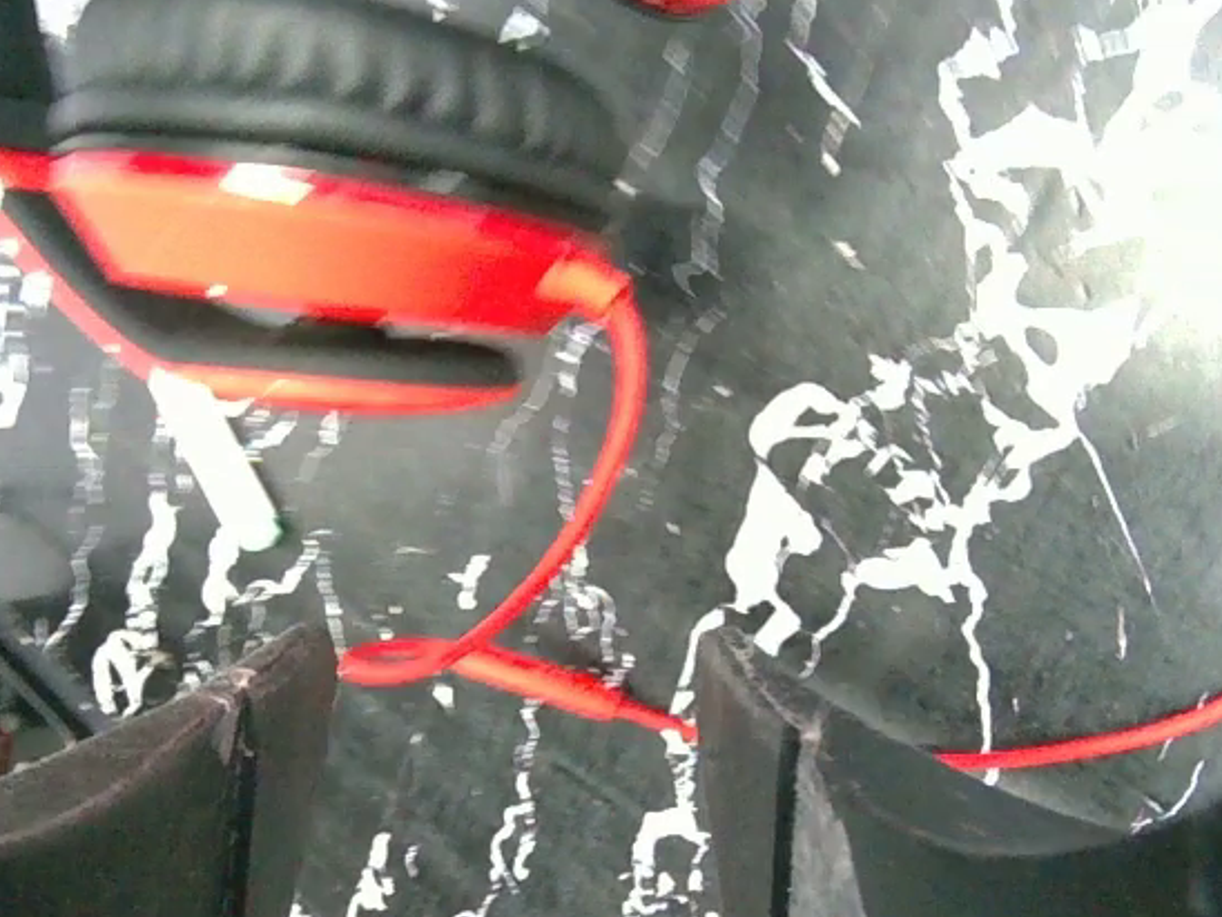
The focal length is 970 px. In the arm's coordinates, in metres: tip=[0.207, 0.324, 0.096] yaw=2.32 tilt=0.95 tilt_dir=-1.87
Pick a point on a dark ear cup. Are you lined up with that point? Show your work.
Dark ear cup: at (253, 65)
Spot straight below the gripper: (733, 580)
Gap right in the picture ~ -0.010 m
Gap up in the picture ~ 0.077 m
Picture right, in the arm's axes = (cos(yaw), sin(yaw)) = (cos(2.32), sin(2.32)) = (-0.681, 0.732)
Picture up, in the arm's axes = (-sin(yaw), cos(yaw)) = (-0.732, -0.681)
Move = gap right * picture right + gap up * picture up = -0.010 * (-0.681, 0.732) + 0.077 * (-0.732, -0.681) = (-0.050, -0.060) m
Goal = tip + move = (0.207, 0.324) + (-0.050, -0.060) = (0.157, 0.264) m
Length of the move = sqrt((-0.050)**2 + (-0.060)**2) = 0.078 m
Lined up (within 0.02 m)? 0.078 >= 0.02, so no
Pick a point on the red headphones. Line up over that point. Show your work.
Red headphones: at (297, 155)
Spot straight below the gripper: (733, 580)
Gap right in the picture ~ -0.008 m
Gap up in the picture ~ 0.068 m
Picture right, in the arm's axes = (cos(yaw), sin(yaw)) = (cos(2.32), sin(2.32)) = (-0.681, 0.732)
Picture up, in the arm's axes = (-sin(yaw), cos(yaw)) = (-0.732, -0.681)
Move = gap right * picture right + gap up * picture up = -0.008 * (-0.681, 0.732) + 0.068 * (-0.732, -0.681) = (-0.044, -0.052) m
Goal = tip + move = (0.207, 0.324) + (-0.044, -0.052) = (0.163, 0.272) m
Length of the move = sqrt((-0.044)**2 + (-0.052)**2) = 0.068 m
Lined up to begin with (within 0.02 m)? 0.068 >= 0.02, so no
